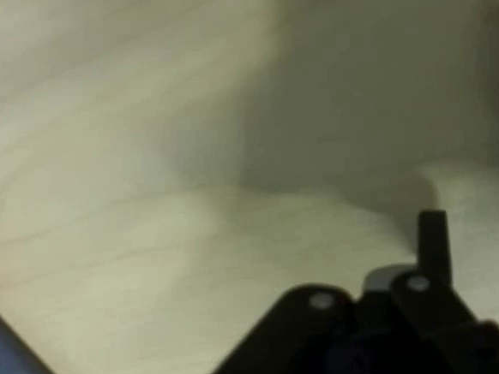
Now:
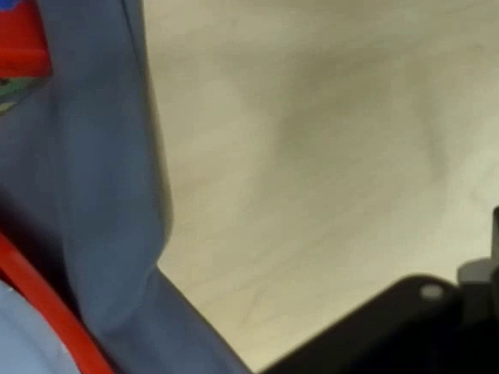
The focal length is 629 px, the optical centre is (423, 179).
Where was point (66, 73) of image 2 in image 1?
out of view
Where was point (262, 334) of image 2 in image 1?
[27, 264]
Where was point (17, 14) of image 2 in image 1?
out of view
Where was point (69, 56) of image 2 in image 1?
out of view
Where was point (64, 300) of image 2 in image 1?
out of view
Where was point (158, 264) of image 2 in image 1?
out of view
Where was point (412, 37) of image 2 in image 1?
out of view
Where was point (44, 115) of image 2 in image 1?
out of view
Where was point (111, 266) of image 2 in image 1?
out of view
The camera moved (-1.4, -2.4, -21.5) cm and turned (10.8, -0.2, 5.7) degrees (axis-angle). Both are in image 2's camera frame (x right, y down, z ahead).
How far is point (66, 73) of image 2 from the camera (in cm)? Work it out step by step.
In image 1: out of view, so can't triangulate
Estimated depth ~ 33.9 cm
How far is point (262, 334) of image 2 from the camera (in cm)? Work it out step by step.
In image 1: (27, 264)
Lens distortion: small
Without the rotation = (27, 264) rotated by (-10.8, 0.2, -5.7) degrees = (27, 431)
Parallax in x = 27 - 262 = -235 px
Pixels from centre = 27 - 423 = -396 px
Depth = (focal length * move right - pixels from centre * move ahead) / parallax = (629 * (-1.4) - (-396) * (-21.5)) / (-235) = (-880.6 - 8514) / (-235) = -9394.6 / (-235) = 40.0 cm
